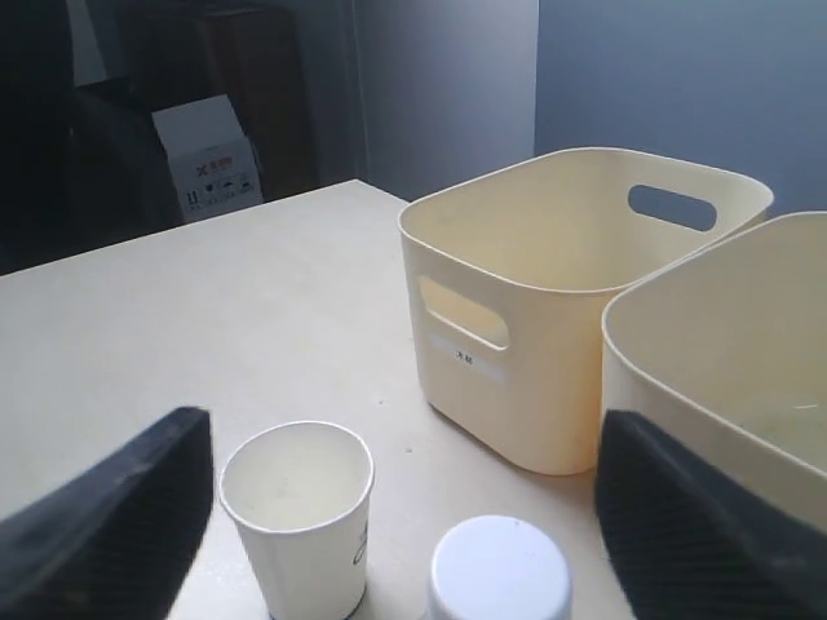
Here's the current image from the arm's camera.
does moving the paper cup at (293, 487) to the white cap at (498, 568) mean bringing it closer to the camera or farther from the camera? closer
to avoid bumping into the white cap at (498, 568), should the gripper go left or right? left
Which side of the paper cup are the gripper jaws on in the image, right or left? right
